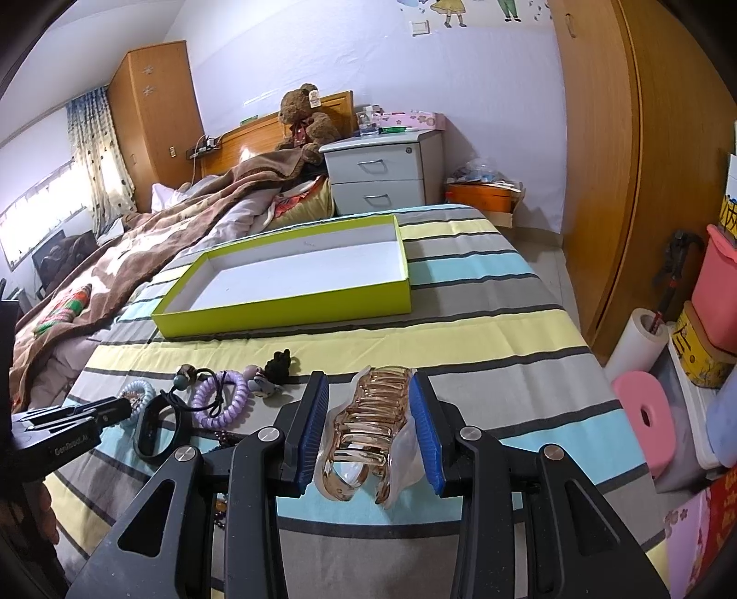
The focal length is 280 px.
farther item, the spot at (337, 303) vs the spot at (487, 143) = the spot at (487, 143)
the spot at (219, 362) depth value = 0.222 m
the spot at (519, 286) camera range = 0.237 m
